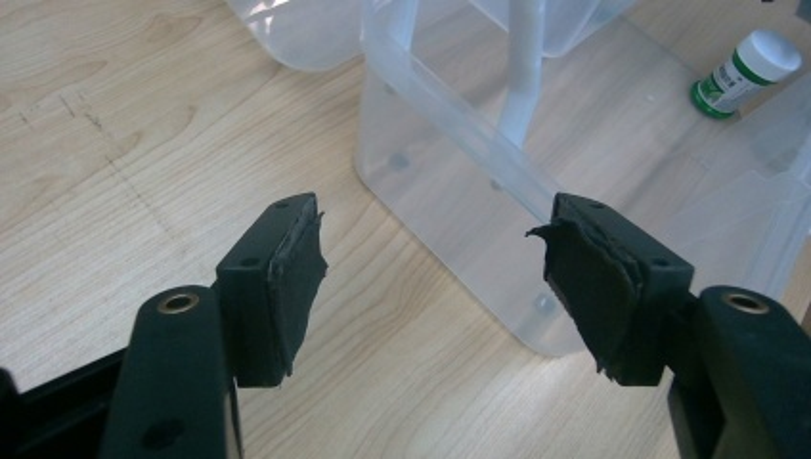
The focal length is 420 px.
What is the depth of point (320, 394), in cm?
19.4
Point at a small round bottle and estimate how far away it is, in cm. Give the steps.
Pixel: (745, 75)
Endpoints: (730, 56), (755, 92)
Size in pixels = √((755 − 730)² + (92 − 56)²) = 44 px
Physical size ≈ 3.3 cm
Distance from the camera = focal length × physical size ÷ size in pixels = 420 × 3.3 ÷ 44 = 31.5 cm
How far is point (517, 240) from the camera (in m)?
0.176
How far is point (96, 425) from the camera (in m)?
0.062
